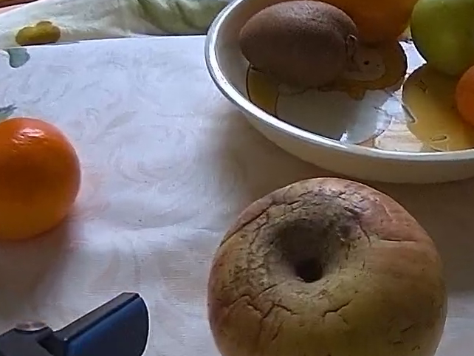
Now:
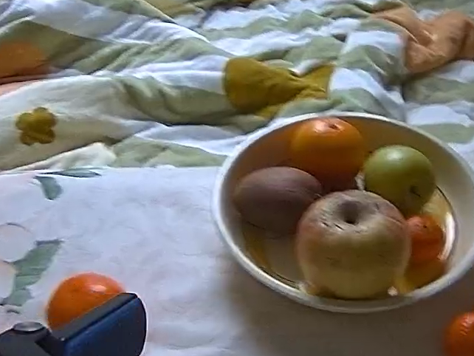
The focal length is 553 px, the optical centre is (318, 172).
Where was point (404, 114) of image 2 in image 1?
hidden
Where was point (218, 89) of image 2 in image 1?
hidden
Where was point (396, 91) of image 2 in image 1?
hidden
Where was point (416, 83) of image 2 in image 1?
hidden
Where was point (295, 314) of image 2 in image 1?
hidden
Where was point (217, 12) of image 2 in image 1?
out of view
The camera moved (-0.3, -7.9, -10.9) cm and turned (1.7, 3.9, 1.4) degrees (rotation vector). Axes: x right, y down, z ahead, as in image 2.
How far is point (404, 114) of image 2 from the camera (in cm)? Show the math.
Same point in image 1: hidden, so can't triangulate
Depth ≈ 84.6 cm
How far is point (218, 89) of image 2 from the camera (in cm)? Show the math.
Same point in image 1: hidden, so can't triangulate
Depth ≈ 81.3 cm
